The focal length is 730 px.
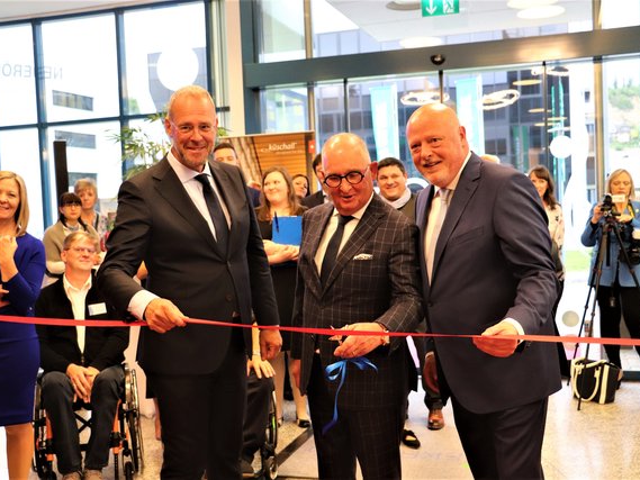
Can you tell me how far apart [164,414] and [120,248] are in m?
0.61

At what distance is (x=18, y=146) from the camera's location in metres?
11.5

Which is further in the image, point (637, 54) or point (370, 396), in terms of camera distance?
point (637, 54)

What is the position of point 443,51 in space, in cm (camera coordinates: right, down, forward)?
(131, -201, 778)

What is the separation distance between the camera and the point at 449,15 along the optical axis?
26.3 ft

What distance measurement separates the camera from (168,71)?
1087 cm

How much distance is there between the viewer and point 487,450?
99.1 inches

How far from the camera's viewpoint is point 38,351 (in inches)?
153

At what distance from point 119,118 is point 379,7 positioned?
457cm

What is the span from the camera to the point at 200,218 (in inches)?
101

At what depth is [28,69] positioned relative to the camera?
11.4m

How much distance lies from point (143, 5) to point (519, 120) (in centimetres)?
597

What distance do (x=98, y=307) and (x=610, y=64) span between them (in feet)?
18.5

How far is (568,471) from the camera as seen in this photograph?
4.45 metres

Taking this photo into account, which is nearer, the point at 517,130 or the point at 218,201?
the point at 218,201

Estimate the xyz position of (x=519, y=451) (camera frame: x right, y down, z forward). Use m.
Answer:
(0.65, 0.69, 2.39)

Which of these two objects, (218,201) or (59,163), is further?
(59,163)

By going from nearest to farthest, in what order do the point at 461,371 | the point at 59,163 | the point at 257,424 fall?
1. the point at 461,371
2. the point at 257,424
3. the point at 59,163

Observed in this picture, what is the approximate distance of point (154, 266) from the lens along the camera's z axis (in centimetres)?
258

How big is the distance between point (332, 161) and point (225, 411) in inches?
39.0

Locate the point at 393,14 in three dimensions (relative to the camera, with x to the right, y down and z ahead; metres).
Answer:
(0.83, -2.57, 8.31)

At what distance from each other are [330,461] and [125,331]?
7.41 ft

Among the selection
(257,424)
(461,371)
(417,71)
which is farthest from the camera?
(417,71)
